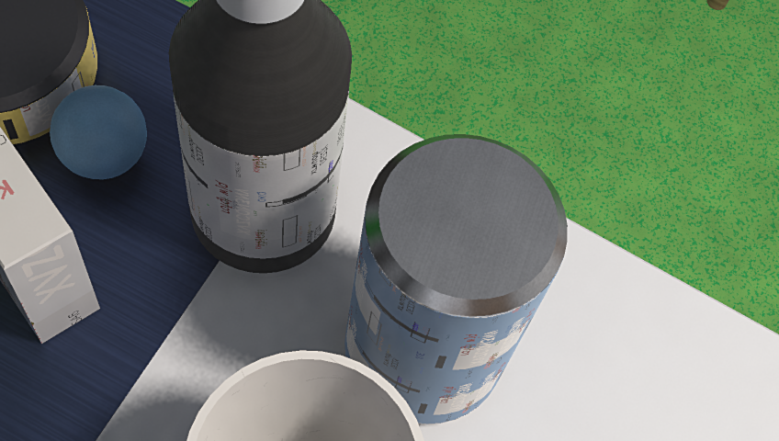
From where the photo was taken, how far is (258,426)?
0.404m

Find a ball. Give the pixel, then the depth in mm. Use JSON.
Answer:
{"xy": [98, 132], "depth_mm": 455}

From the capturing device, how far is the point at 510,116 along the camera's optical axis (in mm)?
1451

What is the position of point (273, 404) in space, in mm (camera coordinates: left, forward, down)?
(41, 396, 65)

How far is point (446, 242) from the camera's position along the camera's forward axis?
35.2 cm

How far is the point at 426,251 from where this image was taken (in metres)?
0.350

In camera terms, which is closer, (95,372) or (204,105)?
(204,105)

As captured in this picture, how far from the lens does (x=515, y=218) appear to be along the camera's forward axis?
35.9 centimetres

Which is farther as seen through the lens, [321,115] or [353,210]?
[353,210]

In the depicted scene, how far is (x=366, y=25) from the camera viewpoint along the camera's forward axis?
1496 millimetres

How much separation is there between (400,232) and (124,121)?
0.534ft

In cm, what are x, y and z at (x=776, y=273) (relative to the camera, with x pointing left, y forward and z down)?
(-47.9, 138.2, 6.5)

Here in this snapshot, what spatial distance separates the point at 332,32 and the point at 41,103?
158 mm

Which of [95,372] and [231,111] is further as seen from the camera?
[95,372]

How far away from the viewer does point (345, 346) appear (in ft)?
1.486

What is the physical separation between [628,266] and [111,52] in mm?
255

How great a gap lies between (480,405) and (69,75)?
22.1cm

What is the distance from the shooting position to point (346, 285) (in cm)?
47.6
